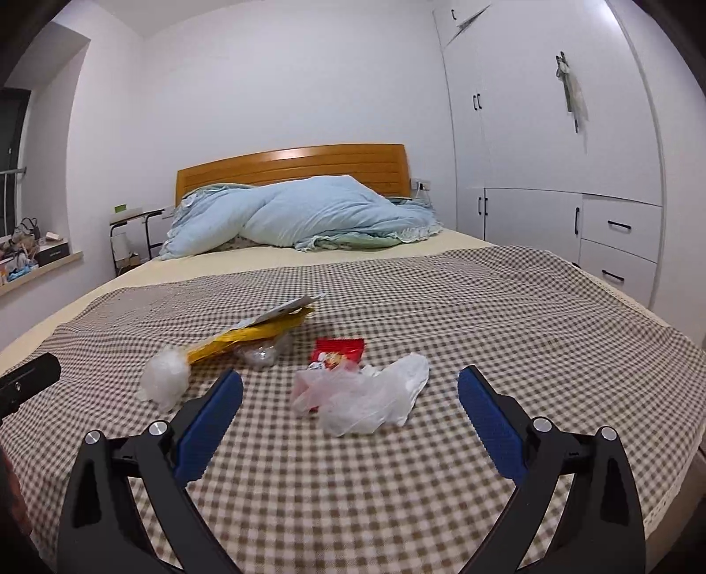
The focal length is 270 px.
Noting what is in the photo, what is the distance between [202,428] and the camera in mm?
64

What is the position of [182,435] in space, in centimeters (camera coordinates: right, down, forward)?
(-4.6, 3.9, 5.7)

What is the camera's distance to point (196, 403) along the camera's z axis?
7.1 cm

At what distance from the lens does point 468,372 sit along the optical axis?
0.100 metres

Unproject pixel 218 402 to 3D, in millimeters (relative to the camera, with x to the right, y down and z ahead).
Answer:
(-43, 34, 76)

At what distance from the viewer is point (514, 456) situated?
0.059 m

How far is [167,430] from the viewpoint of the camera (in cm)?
5.6

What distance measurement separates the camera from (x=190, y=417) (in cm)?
6.4

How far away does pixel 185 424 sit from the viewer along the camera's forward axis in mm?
61

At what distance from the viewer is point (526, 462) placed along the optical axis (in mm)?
53

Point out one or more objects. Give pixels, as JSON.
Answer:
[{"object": "wooden headboard", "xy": [291, 168]}, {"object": "clear plastic bag", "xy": [166, 380]}, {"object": "red snack wrapper", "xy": [338, 351]}, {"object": "light blue duvet", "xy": [305, 217]}, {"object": "white plastic bag", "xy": [366, 398]}]
